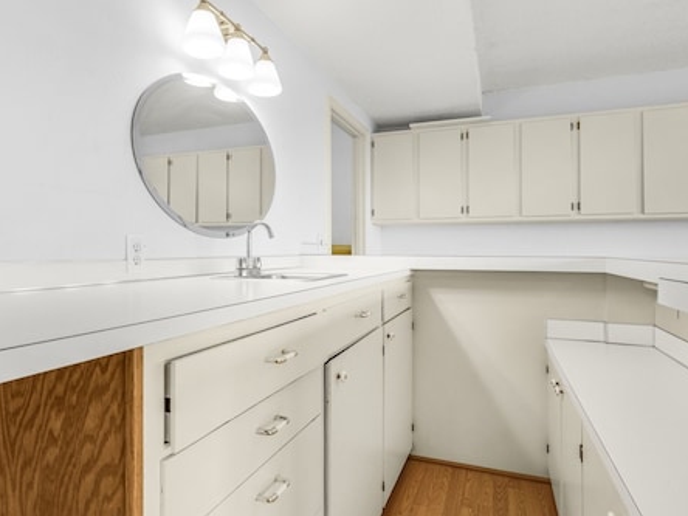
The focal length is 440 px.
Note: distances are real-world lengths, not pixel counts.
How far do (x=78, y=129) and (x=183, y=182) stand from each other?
421 mm

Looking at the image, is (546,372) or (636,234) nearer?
(546,372)

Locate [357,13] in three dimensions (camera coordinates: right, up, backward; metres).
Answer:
(0.06, 1.16, -2.10)

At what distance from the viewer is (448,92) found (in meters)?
3.21

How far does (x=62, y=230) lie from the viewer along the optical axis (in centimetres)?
107

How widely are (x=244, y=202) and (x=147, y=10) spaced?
30.5 inches

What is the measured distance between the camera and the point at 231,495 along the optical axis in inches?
31.2

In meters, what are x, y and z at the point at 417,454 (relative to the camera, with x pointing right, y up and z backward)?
(0.38, -1.05, -2.41)

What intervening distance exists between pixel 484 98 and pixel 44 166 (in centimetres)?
369

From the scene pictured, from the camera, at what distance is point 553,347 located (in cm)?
202

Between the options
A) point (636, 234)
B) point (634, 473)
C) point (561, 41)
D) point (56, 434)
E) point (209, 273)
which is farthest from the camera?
point (636, 234)

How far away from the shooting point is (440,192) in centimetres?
371

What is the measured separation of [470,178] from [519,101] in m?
0.87

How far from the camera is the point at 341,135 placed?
4.51 meters

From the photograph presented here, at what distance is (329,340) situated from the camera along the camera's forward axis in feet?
4.07

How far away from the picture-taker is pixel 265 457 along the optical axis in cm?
91

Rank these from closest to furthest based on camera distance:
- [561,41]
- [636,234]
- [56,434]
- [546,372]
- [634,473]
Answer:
[56,434] → [634,473] → [546,372] → [561,41] → [636,234]

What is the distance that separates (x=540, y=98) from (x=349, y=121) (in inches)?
66.2

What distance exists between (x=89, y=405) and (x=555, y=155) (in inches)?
141

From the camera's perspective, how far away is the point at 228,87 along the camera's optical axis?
1.77 m

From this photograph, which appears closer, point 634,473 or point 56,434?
point 56,434

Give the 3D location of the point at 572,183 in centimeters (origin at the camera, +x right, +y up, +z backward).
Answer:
(167, 55, -342)
